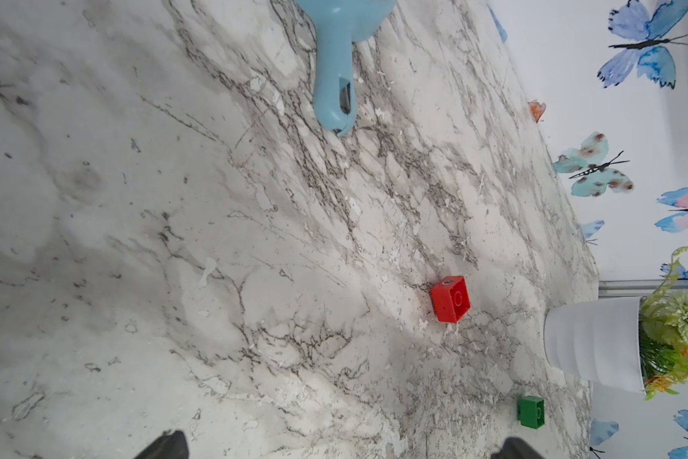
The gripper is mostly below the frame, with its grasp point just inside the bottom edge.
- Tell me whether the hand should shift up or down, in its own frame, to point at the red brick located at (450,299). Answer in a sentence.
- To aim directly at the red brick located at (450,299), the end effector must shift, in its own frame, down.
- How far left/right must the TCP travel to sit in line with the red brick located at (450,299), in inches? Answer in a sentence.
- The arm's lateral step to align the jaws with the red brick located at (450,299) is 4.1 inches to the right.
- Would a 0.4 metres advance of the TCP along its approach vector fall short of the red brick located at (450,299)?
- no
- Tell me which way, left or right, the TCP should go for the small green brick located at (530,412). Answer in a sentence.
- The small green brick located at (530,412) lies to the gripper's right.
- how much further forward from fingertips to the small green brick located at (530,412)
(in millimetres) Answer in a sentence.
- The gripper's remaining advance to be level with the small green brick located at (530,412) is 241 millimetres.
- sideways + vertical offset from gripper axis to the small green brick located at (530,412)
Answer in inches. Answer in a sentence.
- To center the small green brick located at (530,412) on the tool axis, the gripper moves 9.8 inches to the right and 10.7 inches down.
